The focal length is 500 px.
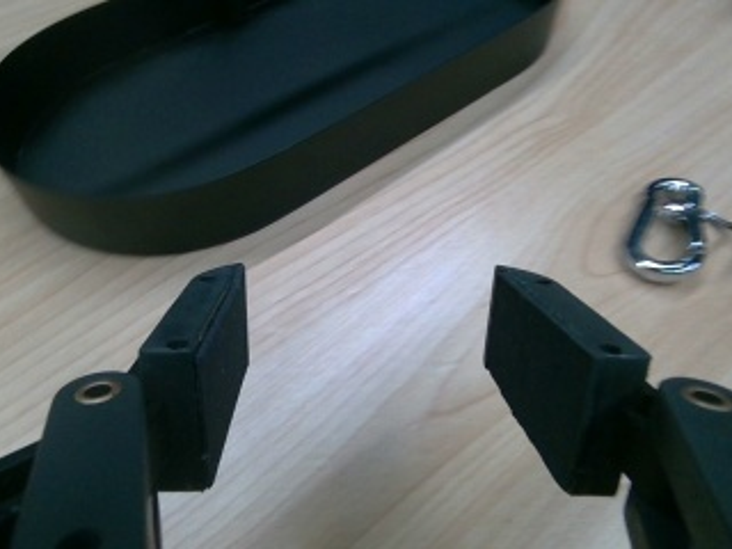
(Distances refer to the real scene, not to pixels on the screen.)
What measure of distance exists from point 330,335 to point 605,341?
0.097 m

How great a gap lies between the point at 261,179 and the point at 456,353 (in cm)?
8.8

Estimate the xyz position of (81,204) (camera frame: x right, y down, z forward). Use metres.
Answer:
(-0.095, -0.023, 0.157)

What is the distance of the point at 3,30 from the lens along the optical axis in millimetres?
279

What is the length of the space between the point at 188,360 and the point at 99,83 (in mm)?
230

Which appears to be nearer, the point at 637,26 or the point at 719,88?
the point at 719,88

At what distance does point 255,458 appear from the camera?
0.446ft

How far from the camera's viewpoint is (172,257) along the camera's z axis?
0.178 meters

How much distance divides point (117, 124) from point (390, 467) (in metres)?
0.193

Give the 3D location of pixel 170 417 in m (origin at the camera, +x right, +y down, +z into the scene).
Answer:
(-0.028, 0.021, 0.070)

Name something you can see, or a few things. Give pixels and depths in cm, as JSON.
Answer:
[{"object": "silver metal clasp", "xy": [671, 229], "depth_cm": 18.9}]

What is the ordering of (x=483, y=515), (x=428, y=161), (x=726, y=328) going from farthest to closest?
(x=428, y=161) → (x=726, y=328) → (x=483, y=515)

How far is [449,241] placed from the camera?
0.606ft

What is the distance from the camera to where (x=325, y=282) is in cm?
17.2

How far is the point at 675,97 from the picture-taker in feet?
0.785

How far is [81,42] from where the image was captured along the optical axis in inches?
9.05

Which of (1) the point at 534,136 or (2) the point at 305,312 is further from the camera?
(1) the point at 534,136

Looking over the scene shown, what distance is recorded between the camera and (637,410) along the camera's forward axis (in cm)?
7.4
